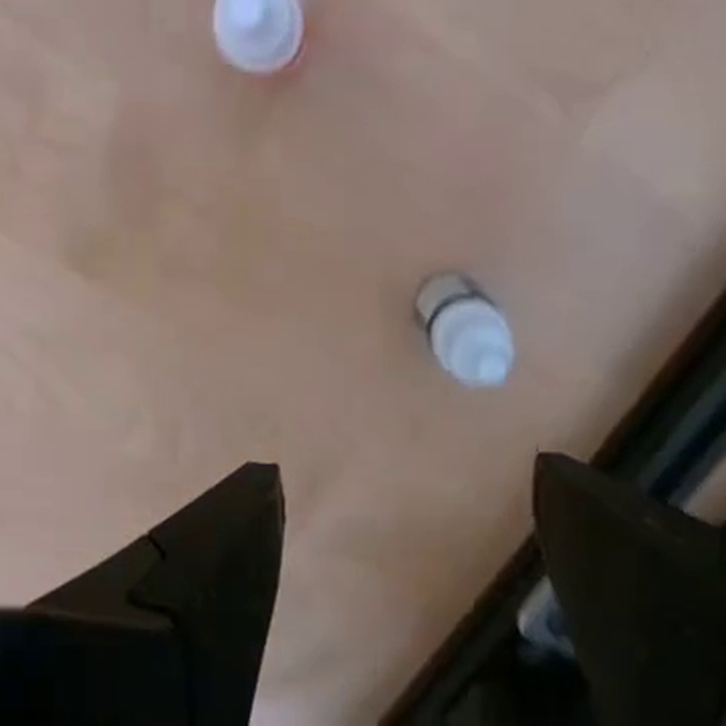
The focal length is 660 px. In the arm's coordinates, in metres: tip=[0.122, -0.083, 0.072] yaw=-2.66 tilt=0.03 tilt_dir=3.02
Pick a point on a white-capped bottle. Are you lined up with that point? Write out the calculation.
White-capped bottle: at (462, 331)
Where the gripper would land: (378, 324)
Offset right in the image ~ 0.018 m
Offset up in the image ~ 0.009 m
Image right, in the arm's axes = (cos(yaw), sin(yaw)) = (cos(-2.66), sin(-2.66)) = (-0.886, -0.463)
Image up, in the arm's axes = (-sin(yaw), cos(yaw)) = (0.463, -0.886)
Move = offset right * image right + offset up * image up = 0.018 * (-0.886, -0.463) + 0.009 * (0.463, -0.886) = (-0.012, -0.016) m
Target = tip + move = (0.122, -0.083) + (-0.012, -0.016) = (0.110, -0.099) m
Length of the move = sqrt((-0.012)**2 + (-0.016)**2) = 0.02000 m
Lined up (within 0.02 m)? 0.02000 >= 0.02, so no
